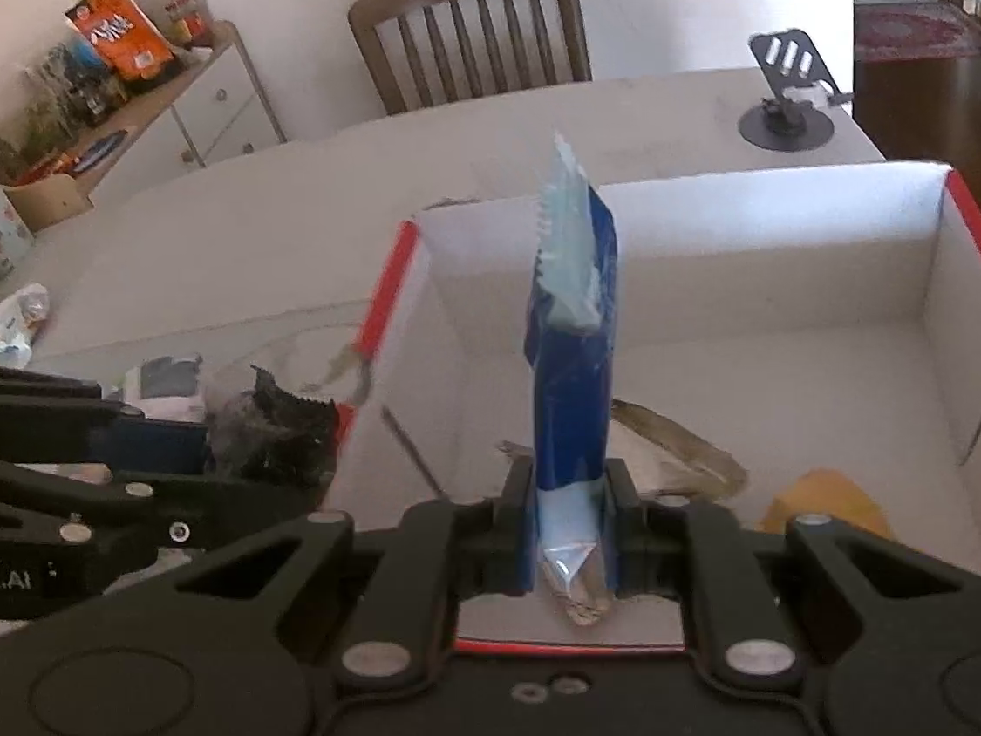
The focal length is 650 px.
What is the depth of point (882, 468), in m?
0.290
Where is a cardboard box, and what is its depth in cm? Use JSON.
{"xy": [825, 316], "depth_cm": 35.2}
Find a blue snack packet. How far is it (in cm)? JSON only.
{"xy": [568, 348], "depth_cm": 9.4}
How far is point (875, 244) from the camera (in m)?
0.312
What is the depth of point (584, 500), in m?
0.118
